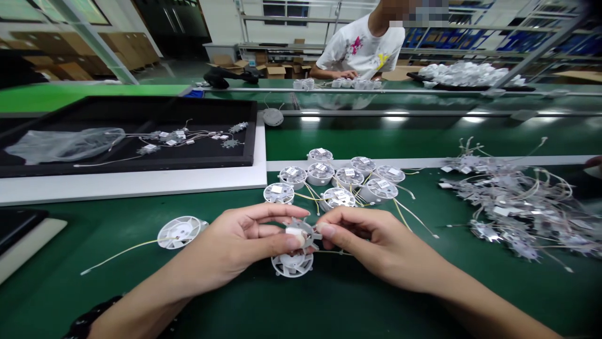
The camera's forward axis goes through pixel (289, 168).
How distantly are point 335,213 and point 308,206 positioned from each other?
0.408ft

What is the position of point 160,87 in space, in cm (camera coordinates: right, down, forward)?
(-60.1, -50.2, 67.9)

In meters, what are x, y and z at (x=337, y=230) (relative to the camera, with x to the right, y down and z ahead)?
(0.047, 0.079, 0.140)

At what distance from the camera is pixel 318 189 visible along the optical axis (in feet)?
0.96

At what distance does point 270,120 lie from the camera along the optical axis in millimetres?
440

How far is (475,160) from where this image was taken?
0.31 metres

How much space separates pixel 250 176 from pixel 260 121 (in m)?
0.29

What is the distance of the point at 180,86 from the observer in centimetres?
70.1

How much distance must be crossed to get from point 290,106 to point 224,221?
630 mm

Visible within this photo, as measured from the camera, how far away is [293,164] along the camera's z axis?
0.34 meters

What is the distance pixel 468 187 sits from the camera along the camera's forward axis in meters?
0.28

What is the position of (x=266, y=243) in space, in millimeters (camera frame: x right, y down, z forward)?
(-19, 85, 124)

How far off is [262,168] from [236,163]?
54 millimetres

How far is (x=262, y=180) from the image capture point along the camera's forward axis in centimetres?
27.5

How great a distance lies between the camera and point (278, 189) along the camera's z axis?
0.23m

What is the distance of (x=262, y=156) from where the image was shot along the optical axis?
0.33 meters
